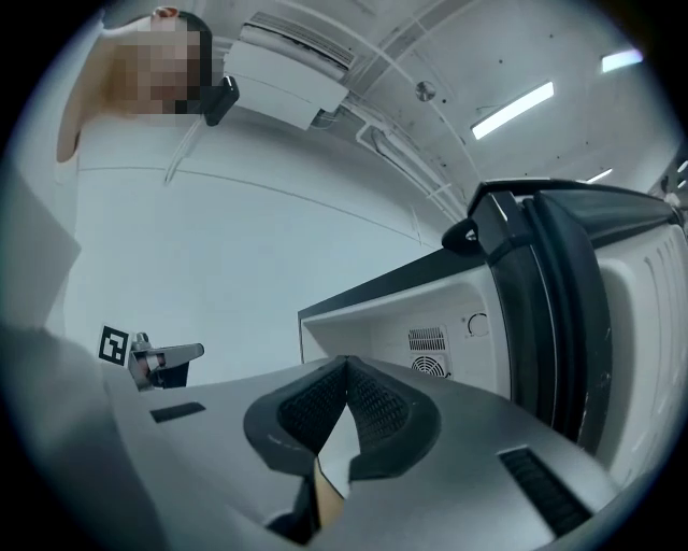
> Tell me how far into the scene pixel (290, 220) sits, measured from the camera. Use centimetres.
~102.1 centimetres.
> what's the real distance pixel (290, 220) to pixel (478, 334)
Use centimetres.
~109.9 centimetres.
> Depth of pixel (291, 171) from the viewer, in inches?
~45.0 inches.
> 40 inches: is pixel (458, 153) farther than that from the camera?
Yes.
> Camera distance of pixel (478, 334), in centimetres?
~22.7 centimetres.
